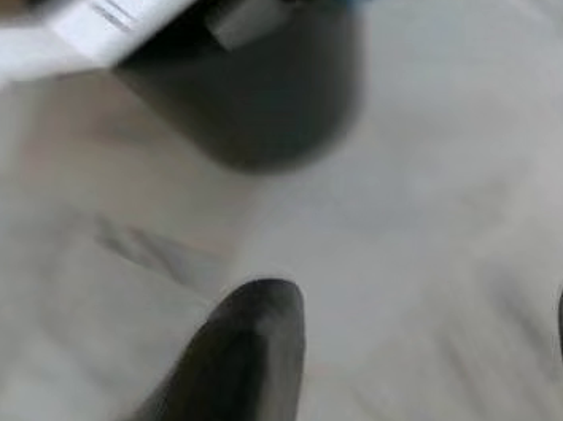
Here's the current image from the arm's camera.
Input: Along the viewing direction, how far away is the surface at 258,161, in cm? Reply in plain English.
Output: Relative to the camera, the surface at 258,161 sits at a depth of 77.4 centimetres.
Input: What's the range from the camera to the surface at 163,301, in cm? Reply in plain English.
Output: The surface at 163,301 appears at a camera distance of 77.0 centimetres.
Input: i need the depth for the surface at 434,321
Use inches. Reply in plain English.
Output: The depth of the surface at 434,321 is 26.8 inches.
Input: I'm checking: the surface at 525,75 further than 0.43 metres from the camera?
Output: yes
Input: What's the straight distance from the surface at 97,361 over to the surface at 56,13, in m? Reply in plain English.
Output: From the surface at 97,361 to the surface at 56,13 it is 0.419 metres.
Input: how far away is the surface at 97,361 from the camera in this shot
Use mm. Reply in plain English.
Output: The surface at 97,361 has a depth from the camera of 757 millimetres.
